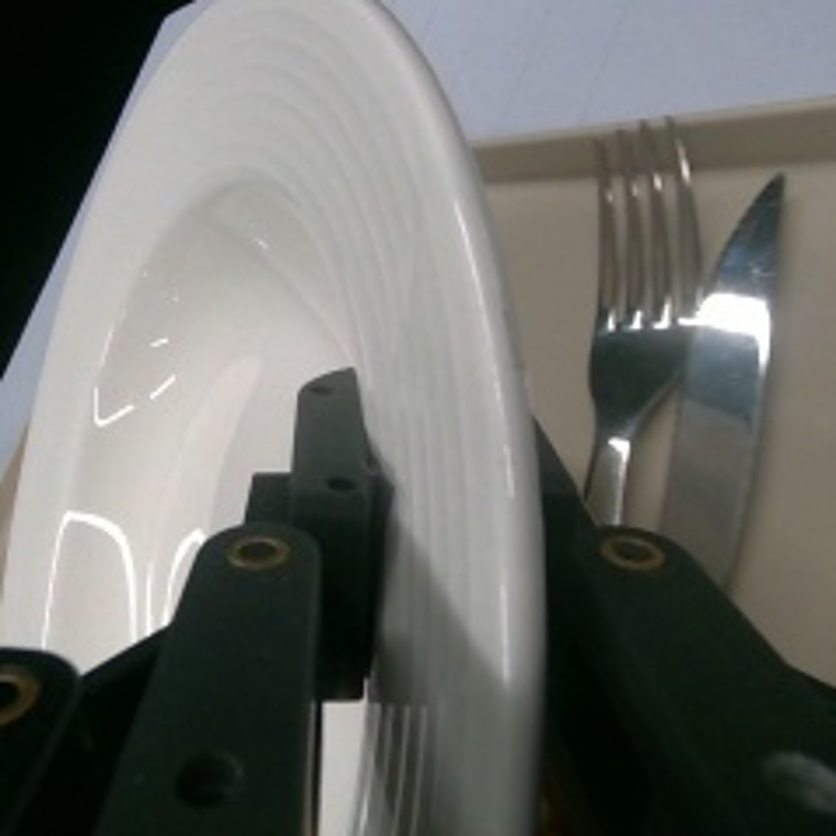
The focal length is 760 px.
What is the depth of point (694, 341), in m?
0.154
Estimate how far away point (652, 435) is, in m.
0.157
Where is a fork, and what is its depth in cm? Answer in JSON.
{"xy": [648, 271], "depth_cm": 16.9}
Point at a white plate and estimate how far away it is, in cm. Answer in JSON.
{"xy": [257, 162], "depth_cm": 13.6}
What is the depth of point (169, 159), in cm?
16.5
